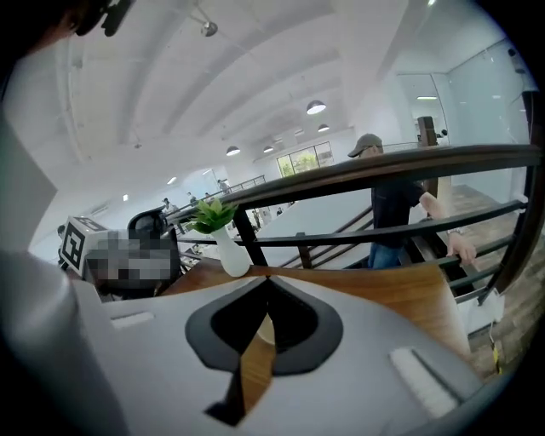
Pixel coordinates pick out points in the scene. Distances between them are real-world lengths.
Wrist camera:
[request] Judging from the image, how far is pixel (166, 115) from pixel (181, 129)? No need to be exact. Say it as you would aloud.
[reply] ninety-one centimetres
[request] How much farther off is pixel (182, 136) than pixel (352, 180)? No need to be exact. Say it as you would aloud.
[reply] three hundred sixty-seven centimetres
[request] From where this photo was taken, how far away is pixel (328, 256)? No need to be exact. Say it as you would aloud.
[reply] two hundred eight centimetres
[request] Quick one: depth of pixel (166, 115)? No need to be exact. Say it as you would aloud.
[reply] two hundred sixty-three centimetres
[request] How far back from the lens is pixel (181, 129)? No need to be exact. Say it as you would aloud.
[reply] three hundred fifty-three centimetres
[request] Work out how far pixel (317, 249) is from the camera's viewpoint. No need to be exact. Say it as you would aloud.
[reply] two hundred seventeen centimetres
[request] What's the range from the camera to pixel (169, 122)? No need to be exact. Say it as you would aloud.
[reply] two hundred ninety-five centimetres
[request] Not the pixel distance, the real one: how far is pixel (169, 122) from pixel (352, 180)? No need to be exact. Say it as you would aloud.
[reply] five hundred nine centimetres
